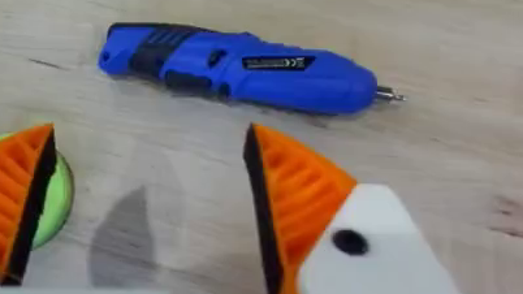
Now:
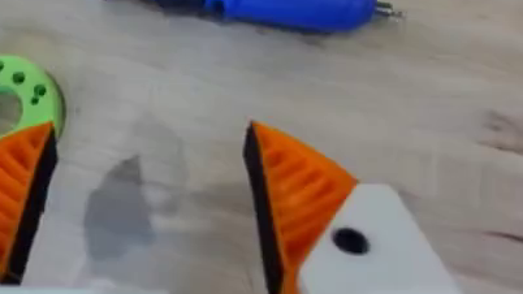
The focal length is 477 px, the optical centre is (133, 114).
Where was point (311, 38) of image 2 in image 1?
[316, 120]
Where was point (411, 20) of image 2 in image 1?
[412, 104]
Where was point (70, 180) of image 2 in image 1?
[77, 260]
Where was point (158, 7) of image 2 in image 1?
[166, 88]
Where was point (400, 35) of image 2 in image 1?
[402, 118]
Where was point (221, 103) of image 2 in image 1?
[229, 183]
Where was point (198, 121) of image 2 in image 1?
[206, 201]
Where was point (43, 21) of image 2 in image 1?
[55, 100]
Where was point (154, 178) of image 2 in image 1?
[161, 260]
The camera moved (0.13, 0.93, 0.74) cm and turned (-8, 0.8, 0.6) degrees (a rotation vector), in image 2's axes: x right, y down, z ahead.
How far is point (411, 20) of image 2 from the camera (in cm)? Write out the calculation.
In image 1: (412, 104)
Lens distortion: small
Corrected for the turn = (412, 104) rotated by (8, -0.8, -0.6) degrees = (406, 34)
Shift in y = 34 - 20 = 14 px
Pixels from centre = 34 - 114 = -80 px
Depth = (focal length * move down - pixels from centre * move ahead) / shift = (477 * 0.93 - (-80) * 0.74) / 14 = (443.61 - (-59.2)) / 14 = 502.81 / 14 = 35.9 cm
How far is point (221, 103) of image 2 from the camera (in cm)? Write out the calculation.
In image 1: (229, 183)
Lens distortion: small
Corrected for the turn = (229, 183) rotated by (8, -0.8, -0.6) degrees = (222, 115)
Shift in y = 115 - 103 = 12 px
Pixels from centre = 115 - 114 = 1 px
Depth = (focal length * move down - pixels from centre * move ahead) / shift = (477 * 0.93 - 1 * 0.74) / 12 = (443.61 - 0.74) / 12 = 442.87 / 12 = 36.9 cm
